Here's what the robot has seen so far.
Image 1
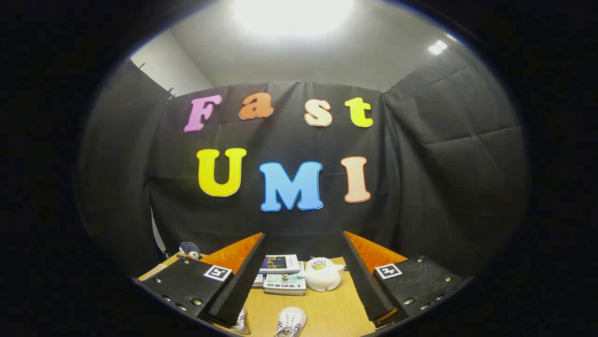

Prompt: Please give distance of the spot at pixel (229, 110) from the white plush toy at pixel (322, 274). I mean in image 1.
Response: about 122.8 cm

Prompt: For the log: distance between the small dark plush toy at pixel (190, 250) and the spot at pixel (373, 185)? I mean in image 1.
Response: about 109.2 cm

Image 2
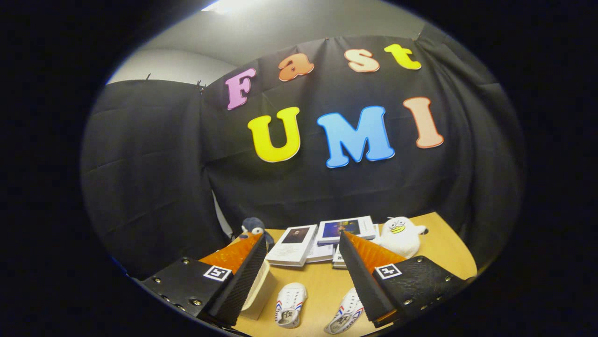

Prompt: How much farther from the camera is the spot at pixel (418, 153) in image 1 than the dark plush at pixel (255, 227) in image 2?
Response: 12.8 cm

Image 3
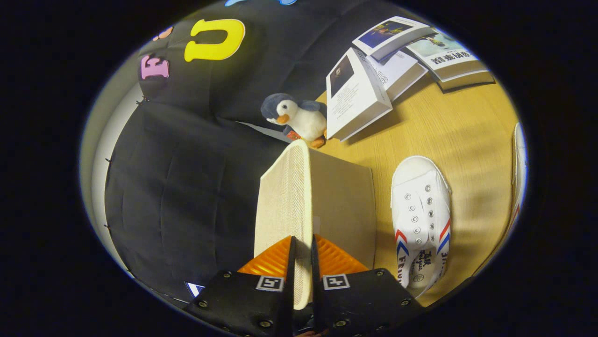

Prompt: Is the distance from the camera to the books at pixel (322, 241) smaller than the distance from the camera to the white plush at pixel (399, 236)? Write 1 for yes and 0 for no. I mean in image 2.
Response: 0

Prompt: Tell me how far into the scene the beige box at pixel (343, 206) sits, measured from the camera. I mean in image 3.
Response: about 20.1 cm

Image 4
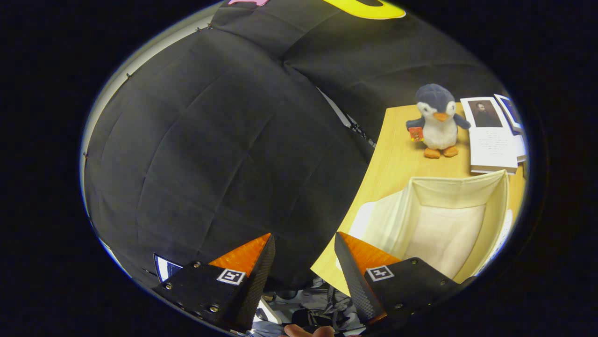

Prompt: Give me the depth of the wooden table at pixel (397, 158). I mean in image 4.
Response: about 44.6 cm

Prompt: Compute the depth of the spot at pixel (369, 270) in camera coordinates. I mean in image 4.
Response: about 6.8 cm

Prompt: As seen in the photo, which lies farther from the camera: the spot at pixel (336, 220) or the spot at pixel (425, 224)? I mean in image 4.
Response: the spot at pixel (336, 220)

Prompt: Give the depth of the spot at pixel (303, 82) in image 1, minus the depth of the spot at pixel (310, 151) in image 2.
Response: 18.5 cm

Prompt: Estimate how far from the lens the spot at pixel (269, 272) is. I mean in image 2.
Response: about 41.1 cm

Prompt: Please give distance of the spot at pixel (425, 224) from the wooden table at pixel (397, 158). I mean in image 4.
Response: about 26.9 cm

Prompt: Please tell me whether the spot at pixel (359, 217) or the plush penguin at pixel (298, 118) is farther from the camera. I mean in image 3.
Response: the plush penguin at pixel (298, 118)

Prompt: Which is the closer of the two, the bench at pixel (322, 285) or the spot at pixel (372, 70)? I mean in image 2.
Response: the bench at pixel (322, 285)

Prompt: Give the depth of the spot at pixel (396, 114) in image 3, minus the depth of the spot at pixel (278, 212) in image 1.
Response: -60.0 cm

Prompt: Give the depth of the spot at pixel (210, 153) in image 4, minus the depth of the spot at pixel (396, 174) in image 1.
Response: -30.3 cm

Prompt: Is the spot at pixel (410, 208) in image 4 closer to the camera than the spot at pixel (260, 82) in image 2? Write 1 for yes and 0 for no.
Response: 1

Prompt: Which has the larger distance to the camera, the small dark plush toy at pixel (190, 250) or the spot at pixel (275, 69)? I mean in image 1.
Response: the spot at pixel (275, 69)

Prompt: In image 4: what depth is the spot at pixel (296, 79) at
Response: about 69.9 cm

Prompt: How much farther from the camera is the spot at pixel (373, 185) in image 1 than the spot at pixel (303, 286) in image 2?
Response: 52.7 cm

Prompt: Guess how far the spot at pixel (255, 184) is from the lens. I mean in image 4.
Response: about 68.8 cm

